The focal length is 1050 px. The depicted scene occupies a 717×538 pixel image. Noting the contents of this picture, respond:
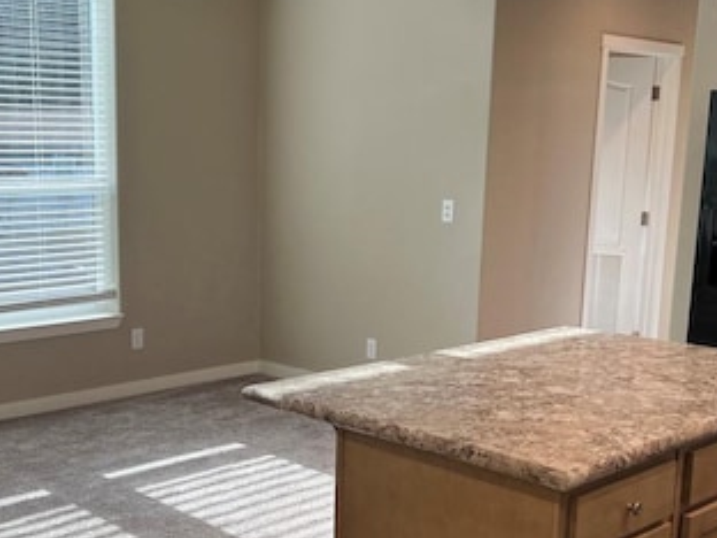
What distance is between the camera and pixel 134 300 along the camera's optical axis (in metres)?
6.00

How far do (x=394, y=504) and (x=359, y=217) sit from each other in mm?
3910

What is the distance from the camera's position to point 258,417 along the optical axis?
560cm

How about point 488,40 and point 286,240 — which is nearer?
point 488,40

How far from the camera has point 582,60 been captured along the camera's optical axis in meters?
5.82

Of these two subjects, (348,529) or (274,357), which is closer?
(348,529)

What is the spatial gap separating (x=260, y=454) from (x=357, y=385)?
2586 mm

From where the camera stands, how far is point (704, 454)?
2351mm

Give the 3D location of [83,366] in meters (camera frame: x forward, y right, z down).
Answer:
(5.80, -1.52, 0.54)

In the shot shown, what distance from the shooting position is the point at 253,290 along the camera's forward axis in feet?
21.8

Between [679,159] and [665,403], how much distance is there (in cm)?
442

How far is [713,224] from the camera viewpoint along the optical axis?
446cm

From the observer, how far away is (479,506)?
2066 mm

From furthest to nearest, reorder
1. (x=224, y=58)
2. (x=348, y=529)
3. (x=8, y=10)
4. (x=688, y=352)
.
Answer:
(x=224, y=58)
(x=8, y=10)
(x=688, y=352)
(x=348, y=529)

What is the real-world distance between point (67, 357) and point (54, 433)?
62cm

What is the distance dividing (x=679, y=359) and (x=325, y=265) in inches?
140

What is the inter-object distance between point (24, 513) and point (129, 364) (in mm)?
2005

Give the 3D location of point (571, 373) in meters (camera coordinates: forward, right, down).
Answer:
(2.66, 0.54, 0.27)

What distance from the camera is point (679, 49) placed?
6377 mm

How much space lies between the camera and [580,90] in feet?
19.2

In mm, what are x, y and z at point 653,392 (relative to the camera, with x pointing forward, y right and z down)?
(2485, 698, 292)

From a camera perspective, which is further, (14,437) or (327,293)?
(327,293)

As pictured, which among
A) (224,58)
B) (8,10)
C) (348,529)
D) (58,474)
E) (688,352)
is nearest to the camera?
(348,529)
